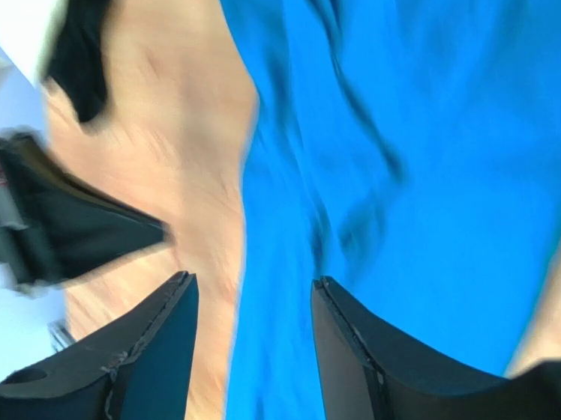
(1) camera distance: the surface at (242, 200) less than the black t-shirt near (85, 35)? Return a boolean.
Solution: True
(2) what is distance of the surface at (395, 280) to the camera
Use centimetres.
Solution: Around 30.7cm.
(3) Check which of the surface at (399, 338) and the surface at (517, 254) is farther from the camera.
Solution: The surface at (517, 254), by depth.
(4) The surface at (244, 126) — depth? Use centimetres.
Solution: Somewhere near 37.8cm.
